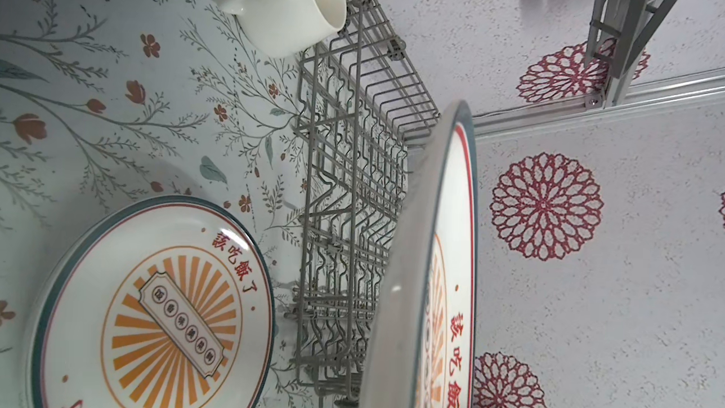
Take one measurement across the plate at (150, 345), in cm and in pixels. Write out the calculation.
True size ≈ 16.8 cm
Opposite edges: (29, 343), (271, 354)
Size in the image = √((271 − 29)² + (354 − 343)²) = 242 px
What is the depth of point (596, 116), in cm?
72.6
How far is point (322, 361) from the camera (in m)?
0.436
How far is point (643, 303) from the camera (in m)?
0.663
